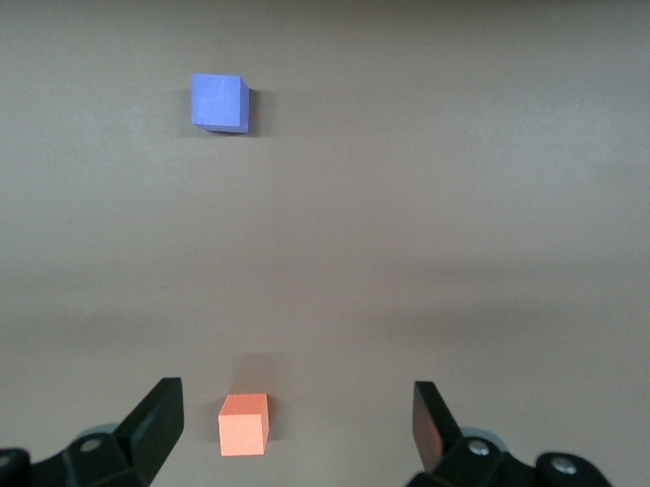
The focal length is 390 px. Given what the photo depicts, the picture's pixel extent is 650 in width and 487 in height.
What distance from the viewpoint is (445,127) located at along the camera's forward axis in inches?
21.66

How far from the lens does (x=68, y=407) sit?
598mm

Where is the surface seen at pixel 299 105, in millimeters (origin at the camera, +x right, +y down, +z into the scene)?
(-39, -193, 540)

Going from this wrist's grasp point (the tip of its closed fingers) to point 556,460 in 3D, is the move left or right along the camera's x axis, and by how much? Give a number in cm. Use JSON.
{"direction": "right", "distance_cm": 6.8}

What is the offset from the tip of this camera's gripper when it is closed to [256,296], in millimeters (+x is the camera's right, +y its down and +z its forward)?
(-94, 16, 416)

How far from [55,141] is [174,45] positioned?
8.33 inches

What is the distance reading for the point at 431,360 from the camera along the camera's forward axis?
0.603 m

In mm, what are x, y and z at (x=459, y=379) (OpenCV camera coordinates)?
(205, 210, 609)

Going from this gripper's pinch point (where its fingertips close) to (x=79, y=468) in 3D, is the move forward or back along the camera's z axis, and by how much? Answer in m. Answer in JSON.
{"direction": "back", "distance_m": 0.067}

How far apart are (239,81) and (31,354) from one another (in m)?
0.505

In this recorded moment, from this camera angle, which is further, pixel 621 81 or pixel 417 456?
pixel 417 456

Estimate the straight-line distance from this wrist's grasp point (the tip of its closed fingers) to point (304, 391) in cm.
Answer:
47.2

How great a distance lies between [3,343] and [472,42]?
0.803 meters

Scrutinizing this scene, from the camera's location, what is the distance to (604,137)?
0.559 metres

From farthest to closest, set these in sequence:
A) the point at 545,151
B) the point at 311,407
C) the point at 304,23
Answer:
the point at 311,407
the point at 545,151
the point at 304,23

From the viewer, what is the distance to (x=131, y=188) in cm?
55.0

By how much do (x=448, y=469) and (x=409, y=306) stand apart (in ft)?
1.646

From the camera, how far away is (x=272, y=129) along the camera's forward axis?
0.544 m

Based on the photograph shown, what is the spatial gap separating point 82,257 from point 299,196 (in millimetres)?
325

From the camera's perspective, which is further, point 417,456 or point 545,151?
point 417,456

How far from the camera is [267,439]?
0.617 meters

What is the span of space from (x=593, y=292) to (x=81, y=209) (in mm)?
765

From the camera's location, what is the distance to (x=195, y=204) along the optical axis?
0.556m

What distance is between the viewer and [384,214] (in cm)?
56.7

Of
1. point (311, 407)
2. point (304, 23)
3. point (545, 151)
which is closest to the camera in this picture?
point (304, 23)

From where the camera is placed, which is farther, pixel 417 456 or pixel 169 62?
pixel 417 456

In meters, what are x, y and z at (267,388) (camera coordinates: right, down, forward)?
(-0.092, 0.220, 0.603)
